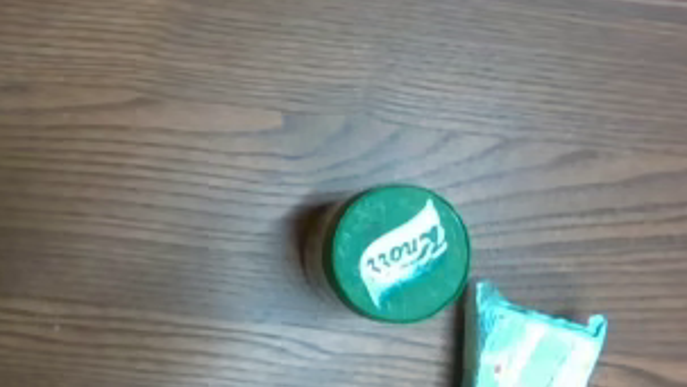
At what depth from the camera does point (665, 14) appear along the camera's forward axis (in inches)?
19.09

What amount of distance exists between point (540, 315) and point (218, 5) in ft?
0.819

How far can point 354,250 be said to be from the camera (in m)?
0.342

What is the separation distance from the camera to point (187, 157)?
16.41 inches

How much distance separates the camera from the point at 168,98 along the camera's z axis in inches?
16.45

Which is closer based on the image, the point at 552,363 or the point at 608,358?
the point at 552,363

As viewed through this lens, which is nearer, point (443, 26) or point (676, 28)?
point (443, 26)

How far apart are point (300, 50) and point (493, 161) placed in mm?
130

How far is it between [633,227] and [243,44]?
0.253 m

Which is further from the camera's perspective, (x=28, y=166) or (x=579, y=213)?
(x=579, y=213)

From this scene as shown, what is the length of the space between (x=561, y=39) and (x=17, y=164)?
32.7cm

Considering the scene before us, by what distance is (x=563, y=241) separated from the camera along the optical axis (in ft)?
1.504

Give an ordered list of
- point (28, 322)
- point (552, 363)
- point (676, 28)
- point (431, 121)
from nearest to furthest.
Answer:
1. point (28, 322)
2. point (552, 363)
3. point (431, 121)
4. point (676, 28)

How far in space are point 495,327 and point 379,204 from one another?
111mm

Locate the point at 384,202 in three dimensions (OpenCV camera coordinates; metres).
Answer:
(0.017, 0.005, 0.349)

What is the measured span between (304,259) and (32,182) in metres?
0.161

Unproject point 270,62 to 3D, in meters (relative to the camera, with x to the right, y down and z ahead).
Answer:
(-0.044, -0.076, 0.432)

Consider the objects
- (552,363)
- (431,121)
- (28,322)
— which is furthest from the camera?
(431,121)

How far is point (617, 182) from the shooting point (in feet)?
1.538

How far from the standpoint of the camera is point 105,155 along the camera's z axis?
407mm

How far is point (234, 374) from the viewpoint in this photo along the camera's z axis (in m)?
0.411

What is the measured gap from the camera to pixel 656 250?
470mm

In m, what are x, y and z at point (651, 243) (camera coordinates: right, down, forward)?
(0.177, 0.030, 0.469)
